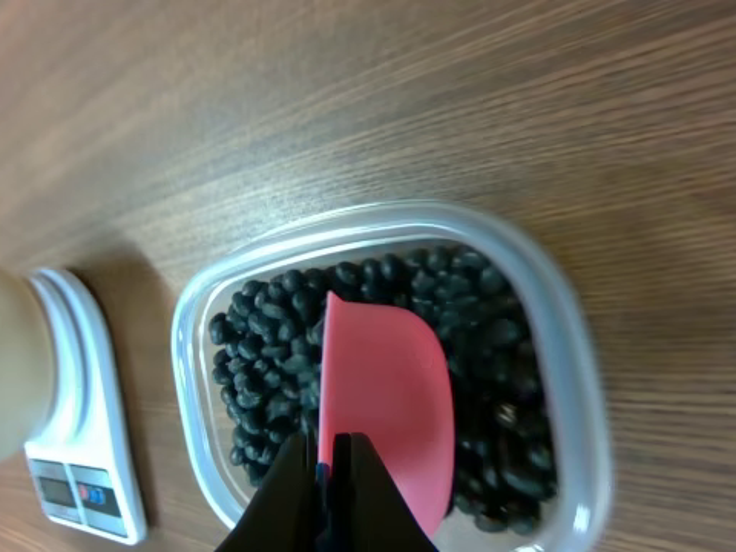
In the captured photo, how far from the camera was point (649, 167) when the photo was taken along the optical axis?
17.5 cm

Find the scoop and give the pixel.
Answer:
(381,400)

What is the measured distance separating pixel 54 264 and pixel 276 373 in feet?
1.079

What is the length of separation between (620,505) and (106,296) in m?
0.351

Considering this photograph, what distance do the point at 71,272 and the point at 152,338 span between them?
120 mm

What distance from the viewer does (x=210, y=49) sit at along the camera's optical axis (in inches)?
11.15

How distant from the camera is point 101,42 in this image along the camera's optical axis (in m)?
0.342

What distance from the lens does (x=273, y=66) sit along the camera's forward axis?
0.260 m

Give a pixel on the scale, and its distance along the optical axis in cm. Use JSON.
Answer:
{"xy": [83, 459], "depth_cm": 36.6}

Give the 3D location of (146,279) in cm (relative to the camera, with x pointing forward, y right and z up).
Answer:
(33.7, -15.6, -0.3)

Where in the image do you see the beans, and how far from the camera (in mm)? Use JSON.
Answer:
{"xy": [267, 368], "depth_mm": 192}

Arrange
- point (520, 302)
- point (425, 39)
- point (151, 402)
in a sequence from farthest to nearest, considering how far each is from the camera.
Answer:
point (151, 402) > point (425, 39) > point (520, 302)

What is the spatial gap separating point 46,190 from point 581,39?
0.418 metres

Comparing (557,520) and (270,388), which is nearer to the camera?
(557,520)

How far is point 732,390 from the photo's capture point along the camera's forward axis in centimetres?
16.9

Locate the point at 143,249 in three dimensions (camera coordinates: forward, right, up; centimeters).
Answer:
(33.7, -15.7, 1.9)

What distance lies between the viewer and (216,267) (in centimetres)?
19.2

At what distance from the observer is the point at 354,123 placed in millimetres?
236

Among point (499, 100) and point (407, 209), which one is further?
point (499, 100)

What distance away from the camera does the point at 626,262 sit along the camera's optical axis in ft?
0.595
